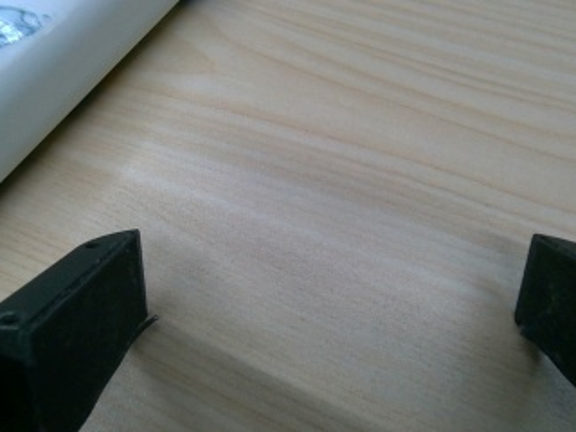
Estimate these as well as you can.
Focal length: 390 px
Prompt: How far away from the viewer does the spot at pixel (328, 411) sit (inches)? Use a full sentence.
Response: The z-distance from the camera to the spot at pixel (328, 411) is 3.4 inches.

Prompt: From this vantage point, how far off is the spot at pixel (107, 402) (inches)? Use a full sentence.
Response: The distance from the camera to the spot at pixel (107, 402) is 3.5 inches.

Prompt: Need the farther of the spot at pixel (569, 279) and the spot at pixel (287, 83) from the camera. Use a full sentence.
Response: Of the spot at pixel (569, 279) and the spot at pixel (287, 83), the camera is farther from the spot at pixel (287, 83).

Prompt: What depth does the camera see the spot at pixel (99, 197) at (inches)? Use a full sentence.
Response: From the viewpoint of this photo, the spot at pixel (99, 197) is 4.4 inches away.

Prompt: Tell me if the spot at pixel (130, 265) is beyond 2 inches from the camera.
Response: yes

Prompt: distance from camera to the spot at pixel (240, 296) (inches)? Use a full sentence.
Response: Seen from the camera, the spot at pixel (240, 296) lies at a depth of 3.9 inches.

Prompt: Kindly provide the distance between the spot at pixel (287, 83) and the spot at pixel (99, 197). (Unit: inches) Use a full sentence.
Response: The straight-line distance between the spot at pixel (287, 83) and the spot at pixel (99, 197) is 2.7 inches.

